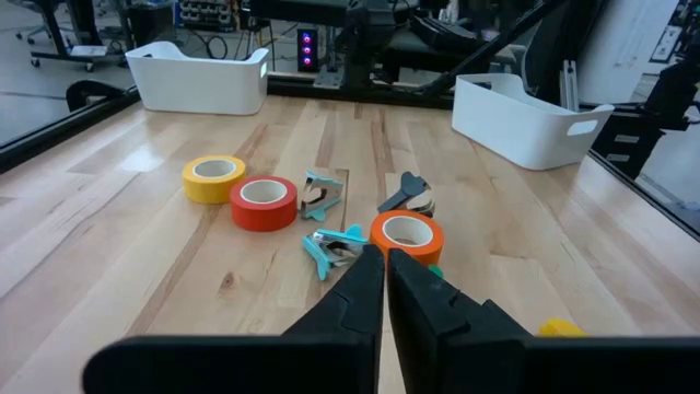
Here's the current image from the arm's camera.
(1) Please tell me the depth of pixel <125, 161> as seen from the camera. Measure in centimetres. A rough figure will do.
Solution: 39 cm
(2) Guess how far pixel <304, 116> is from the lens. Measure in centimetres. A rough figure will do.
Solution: 57 cm
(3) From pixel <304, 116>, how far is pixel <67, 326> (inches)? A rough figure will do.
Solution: 17 in
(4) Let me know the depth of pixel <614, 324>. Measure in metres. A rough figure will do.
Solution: 0.24 m
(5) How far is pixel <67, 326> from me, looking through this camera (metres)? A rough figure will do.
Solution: 0.21 m
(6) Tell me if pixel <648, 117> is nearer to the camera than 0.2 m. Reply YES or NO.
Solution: NO
